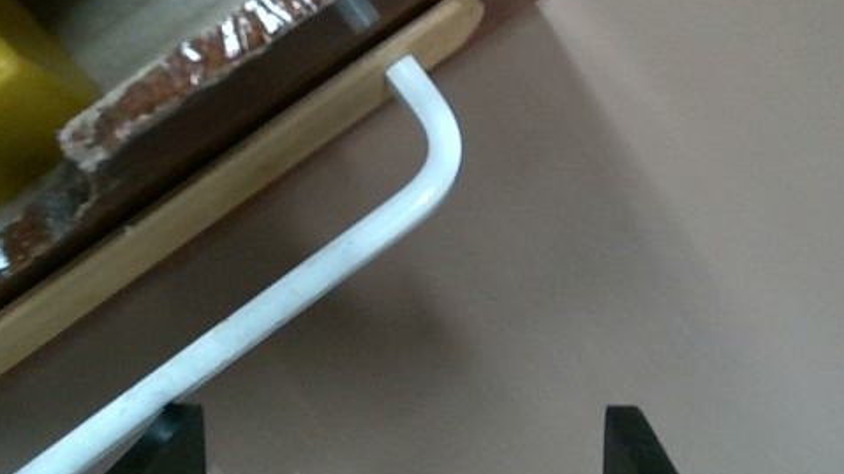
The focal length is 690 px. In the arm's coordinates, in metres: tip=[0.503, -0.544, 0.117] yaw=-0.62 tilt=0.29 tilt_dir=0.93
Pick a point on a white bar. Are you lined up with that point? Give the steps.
White bar: pixel (326, 263)
Where the gripper would land: (422, 392)
Gap right in the image ≈ -0.015 m
Gap up in the image ≈ 0.042 m
Image right, in the arm's axes = (cos(yaw), sin(yaw)) = (cos(-0.62), sin(-0.62)) = (0.814, -0.581)
Image up, in the arm's axes = (-sin(yaw), cos(yaw)) = (0.581, 0.814)
Move = gap right · image right + gap up · image up = -0.015 · (0.814, -0.581) + 0.042 · (0.581, 0.814) = (0.012, 0.043) m
Goal = tip + move = (0.503, -0.544) + (0.012, 0.043) = (0.515, -0.501) m
Distance to move = √(0.012² + 0.043²) = 0.045 m
Lined up (within 0.02 m)? 0.045 ≥ 0.02, so no
